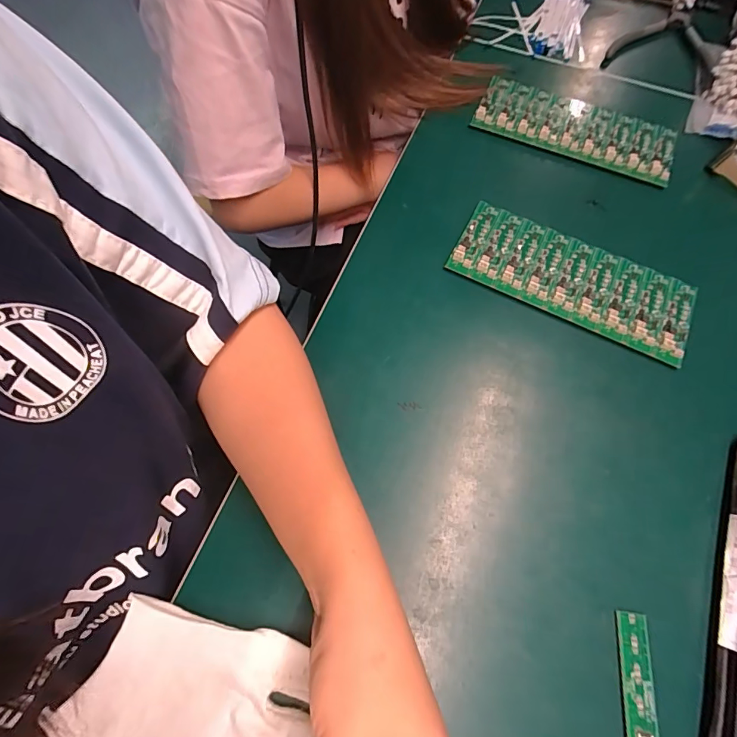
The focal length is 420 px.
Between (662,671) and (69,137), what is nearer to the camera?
(69,137)

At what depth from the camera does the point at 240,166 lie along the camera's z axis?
1.272 ft

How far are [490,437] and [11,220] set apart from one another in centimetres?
27.8

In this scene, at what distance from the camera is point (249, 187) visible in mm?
396

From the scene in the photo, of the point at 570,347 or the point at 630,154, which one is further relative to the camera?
the point at 630,154

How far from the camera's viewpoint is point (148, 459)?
0.22m

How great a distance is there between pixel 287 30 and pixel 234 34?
54mm

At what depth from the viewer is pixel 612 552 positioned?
271mm

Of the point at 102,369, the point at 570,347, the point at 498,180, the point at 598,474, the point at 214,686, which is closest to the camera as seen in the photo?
the point at 102,369

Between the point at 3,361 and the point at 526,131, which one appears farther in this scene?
the point at 526,131

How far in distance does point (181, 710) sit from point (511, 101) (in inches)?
22.38

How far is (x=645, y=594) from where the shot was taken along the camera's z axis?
260 millimetres

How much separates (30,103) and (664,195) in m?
0.48

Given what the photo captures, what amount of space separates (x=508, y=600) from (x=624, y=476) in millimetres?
120

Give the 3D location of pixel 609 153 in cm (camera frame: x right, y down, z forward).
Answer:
(23.5, -21.0, 40.7)

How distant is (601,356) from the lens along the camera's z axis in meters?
0.33

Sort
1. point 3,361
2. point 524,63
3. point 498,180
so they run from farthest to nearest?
point 524,63 → point 498,180 → point 3,361

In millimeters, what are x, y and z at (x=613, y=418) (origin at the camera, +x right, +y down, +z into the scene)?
(181, 37, 307)

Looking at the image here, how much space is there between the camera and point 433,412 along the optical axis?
0.30 m

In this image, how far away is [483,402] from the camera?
30.5 cm

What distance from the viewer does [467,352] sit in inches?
12.64

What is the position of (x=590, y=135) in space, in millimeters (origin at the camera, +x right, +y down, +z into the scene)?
(220, -231, 413)

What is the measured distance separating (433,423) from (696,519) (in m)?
0.18
